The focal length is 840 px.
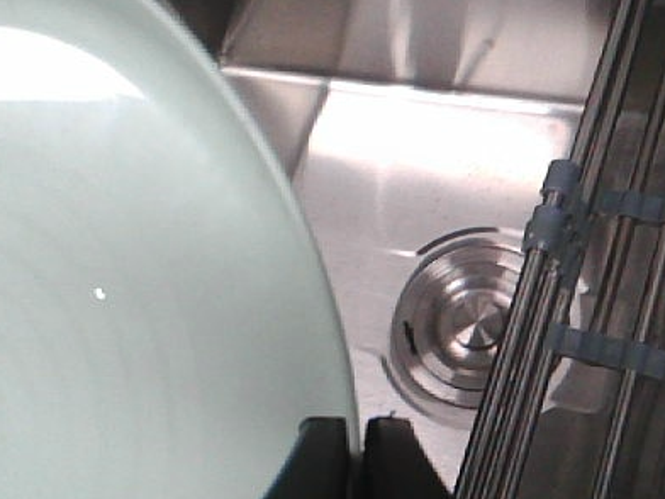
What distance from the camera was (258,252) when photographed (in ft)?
0.454

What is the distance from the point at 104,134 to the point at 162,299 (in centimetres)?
3.1

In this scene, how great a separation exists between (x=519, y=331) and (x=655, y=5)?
0.190m

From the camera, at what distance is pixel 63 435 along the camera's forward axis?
0.146 meters

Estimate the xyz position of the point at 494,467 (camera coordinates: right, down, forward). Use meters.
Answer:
(0.059, 0.080, 0.304)

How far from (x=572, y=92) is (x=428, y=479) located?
0.493 metres

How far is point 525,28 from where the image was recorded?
1.689 ft

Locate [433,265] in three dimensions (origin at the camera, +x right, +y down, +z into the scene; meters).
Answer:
(0.067, 0.011, 0.554)

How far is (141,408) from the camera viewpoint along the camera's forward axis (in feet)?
0.468

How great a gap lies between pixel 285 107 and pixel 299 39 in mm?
52

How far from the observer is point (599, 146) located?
0.337m

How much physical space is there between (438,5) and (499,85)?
0.250 feet

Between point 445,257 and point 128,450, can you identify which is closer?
point 128,450

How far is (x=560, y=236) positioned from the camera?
0.312 m

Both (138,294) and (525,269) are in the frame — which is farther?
(525,269)

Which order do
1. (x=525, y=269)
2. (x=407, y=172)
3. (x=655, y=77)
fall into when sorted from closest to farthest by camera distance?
(x=525, y=269)
(x=655, y=77)
(x=407, y=172)

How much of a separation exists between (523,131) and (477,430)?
11.99 inches

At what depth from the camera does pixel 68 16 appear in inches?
5.90

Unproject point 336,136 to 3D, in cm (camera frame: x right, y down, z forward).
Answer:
(0.3, -8.3, 62.4)

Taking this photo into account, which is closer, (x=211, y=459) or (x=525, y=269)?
(x=211, y=459)

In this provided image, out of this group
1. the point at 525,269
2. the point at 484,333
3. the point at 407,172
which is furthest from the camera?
the point at 407,172

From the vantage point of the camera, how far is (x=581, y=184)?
32.3 centimetres

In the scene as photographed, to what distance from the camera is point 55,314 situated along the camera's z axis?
0.149 meters
